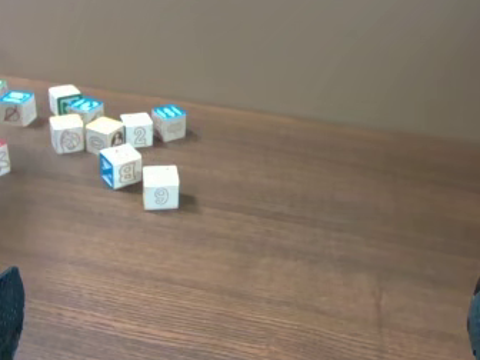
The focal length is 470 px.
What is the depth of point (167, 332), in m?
0.302
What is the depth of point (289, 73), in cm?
61.6
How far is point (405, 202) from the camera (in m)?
0.469
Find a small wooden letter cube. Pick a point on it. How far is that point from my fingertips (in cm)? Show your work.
Where the fingertips would meet: pixel (245, 299), depth ≈ 9.5 cm
Small wooden letter cube: pixel (160, 175), depth ≈ 41.7 cm
Ahead = object depth - fingertip depth = 41.7 - 9.5 = 32.2 cm
Right of the fingertips ≈ -7.7 cm
Down from the fingertips ≈ 0.6 cm
Distance = √(ahead² + right² + down²) = √(32.2² + (-7.7)² + 0.6²) = 33.1 cm
